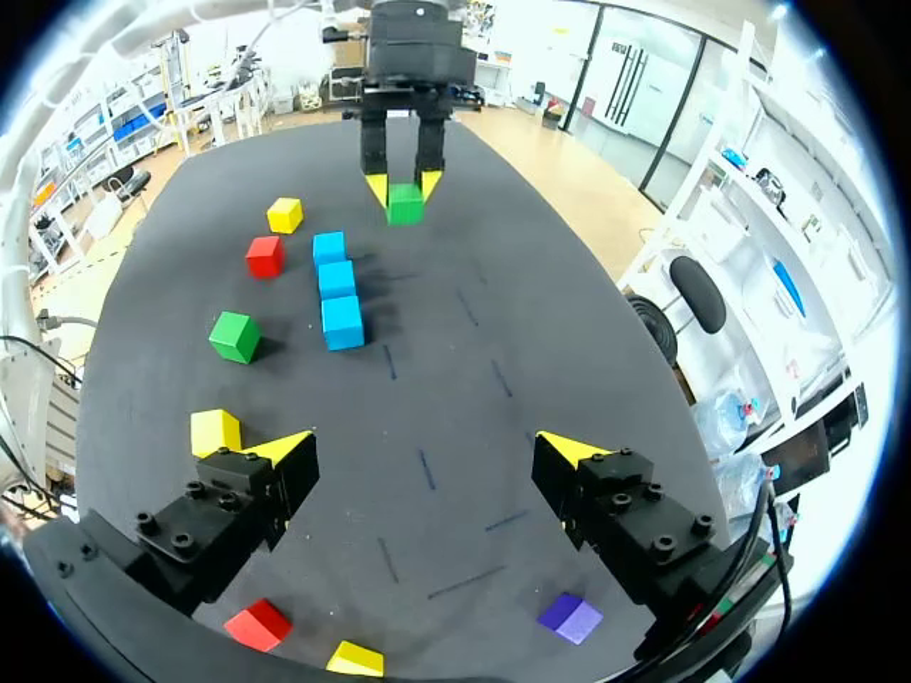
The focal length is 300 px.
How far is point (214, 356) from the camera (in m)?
0.213
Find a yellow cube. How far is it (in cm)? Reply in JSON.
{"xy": [286, 214], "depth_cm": 28.5}
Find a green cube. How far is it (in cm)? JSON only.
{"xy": [235, 333], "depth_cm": 19.8}
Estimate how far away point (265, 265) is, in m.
0.255
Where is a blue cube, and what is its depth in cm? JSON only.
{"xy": [343, 326], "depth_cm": 21.6}
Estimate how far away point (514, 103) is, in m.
3.473
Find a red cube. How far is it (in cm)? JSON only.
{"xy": [266, 252], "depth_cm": 24.9}
